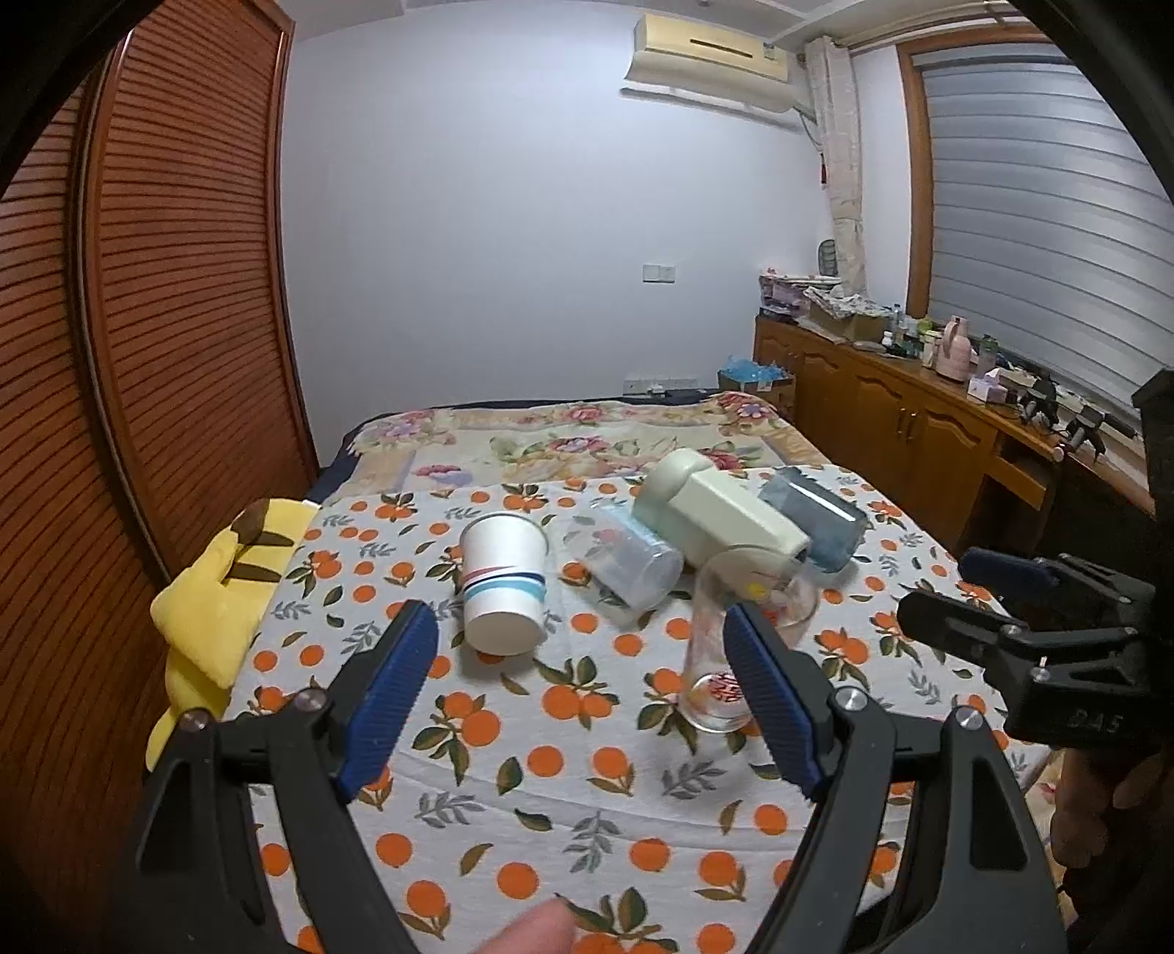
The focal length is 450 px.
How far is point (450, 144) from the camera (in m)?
1.573
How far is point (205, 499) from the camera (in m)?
0.640
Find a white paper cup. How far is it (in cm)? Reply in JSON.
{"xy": [503, 574], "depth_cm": 28.6}
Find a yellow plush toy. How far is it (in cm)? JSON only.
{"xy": [210, 610], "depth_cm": 37.2}
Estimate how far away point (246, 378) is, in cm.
81.9
